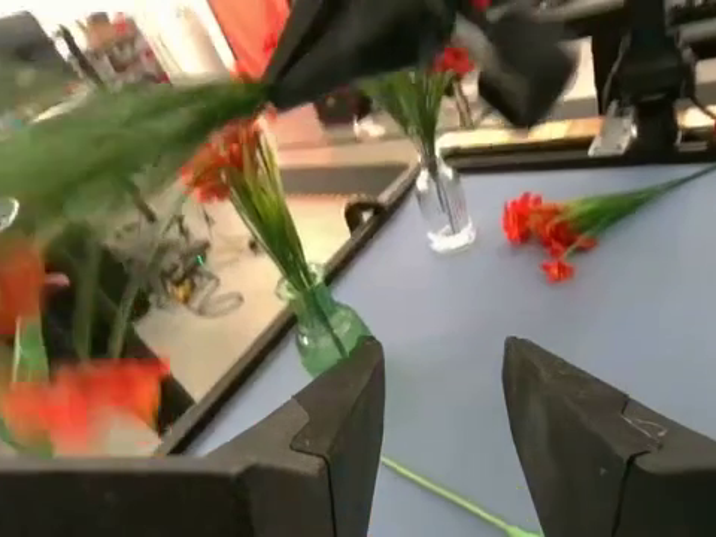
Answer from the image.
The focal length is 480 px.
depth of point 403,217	76 cm
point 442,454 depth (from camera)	40 cm
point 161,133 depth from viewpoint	18 cm
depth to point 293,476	5 cm
